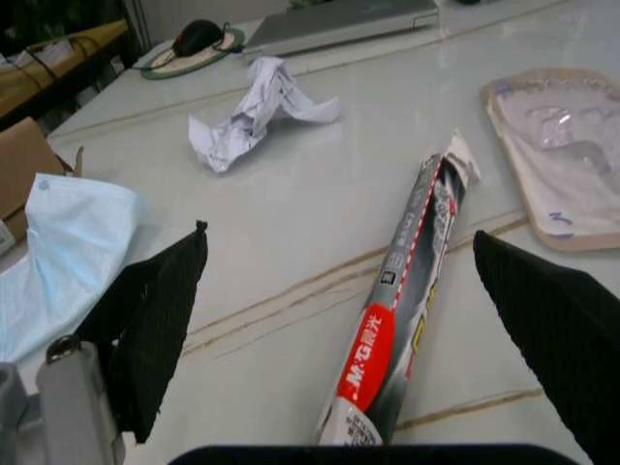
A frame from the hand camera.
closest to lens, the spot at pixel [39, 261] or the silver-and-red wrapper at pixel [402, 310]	the silver-and-red wrapper at pixel [402, 310]
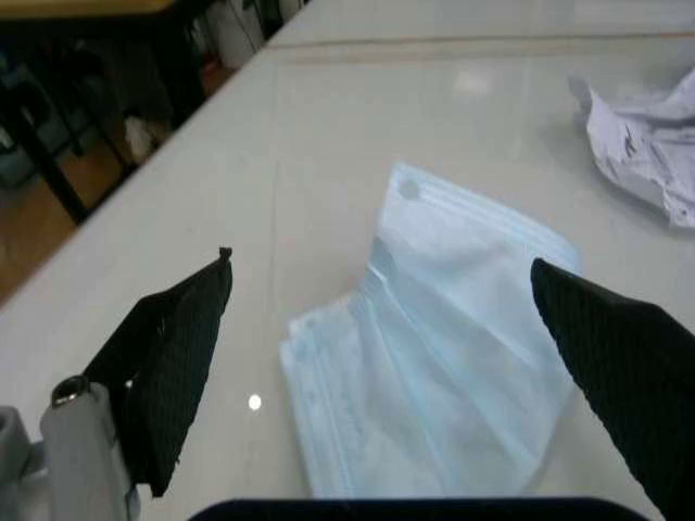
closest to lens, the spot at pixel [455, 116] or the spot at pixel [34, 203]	the spot at pixel [455, 116]
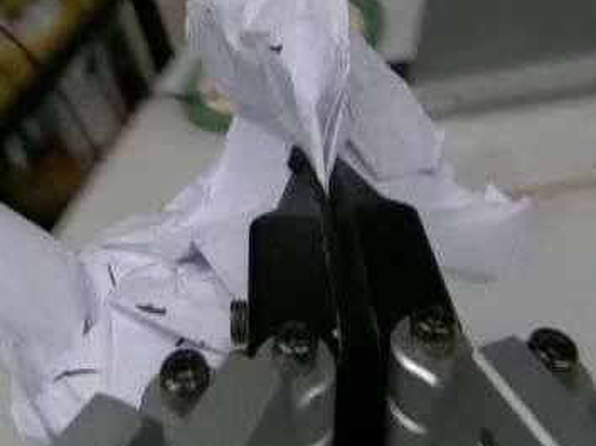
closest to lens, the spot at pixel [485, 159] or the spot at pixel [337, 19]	the spot at pixel [337, 19]
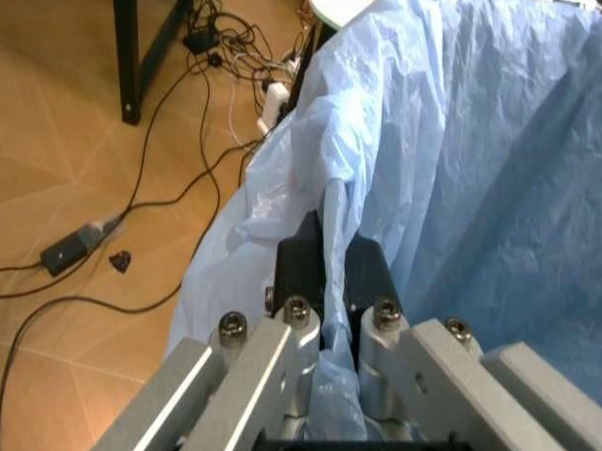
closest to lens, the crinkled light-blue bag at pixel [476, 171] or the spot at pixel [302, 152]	the spot at pixel [302, 152]
